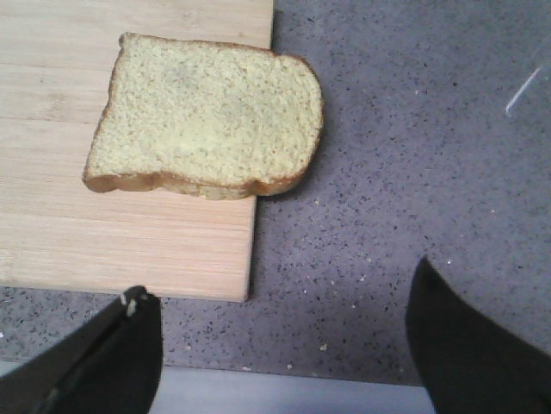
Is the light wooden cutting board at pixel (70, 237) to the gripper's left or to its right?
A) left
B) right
A
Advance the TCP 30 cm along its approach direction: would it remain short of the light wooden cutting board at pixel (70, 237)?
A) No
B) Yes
A
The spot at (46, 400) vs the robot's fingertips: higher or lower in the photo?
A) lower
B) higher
A
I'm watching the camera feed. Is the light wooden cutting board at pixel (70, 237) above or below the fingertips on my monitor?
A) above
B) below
A
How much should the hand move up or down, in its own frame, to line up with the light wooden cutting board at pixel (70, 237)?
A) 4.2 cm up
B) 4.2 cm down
B
